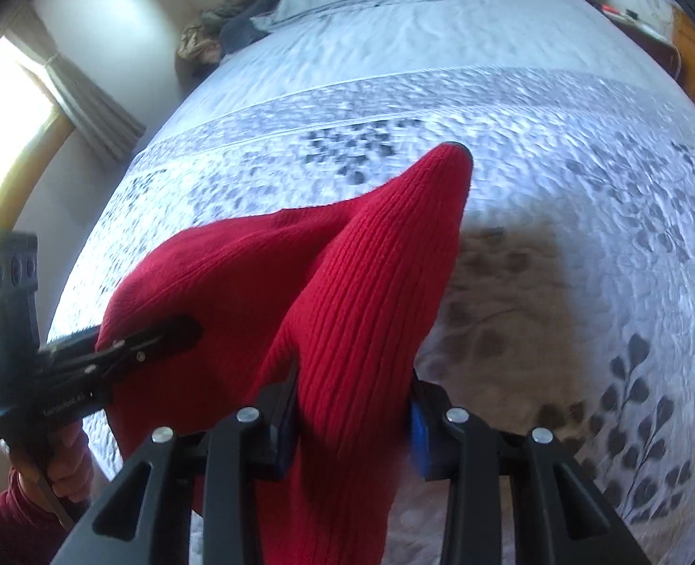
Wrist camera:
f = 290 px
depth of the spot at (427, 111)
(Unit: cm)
38.0 cm.

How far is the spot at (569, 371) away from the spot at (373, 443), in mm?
183 mm.

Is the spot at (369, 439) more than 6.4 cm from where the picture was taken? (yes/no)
Yes.

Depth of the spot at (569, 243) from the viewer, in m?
0.212 m.

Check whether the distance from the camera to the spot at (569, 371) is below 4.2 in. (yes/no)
No.

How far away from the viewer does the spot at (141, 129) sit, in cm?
103.0 cm.

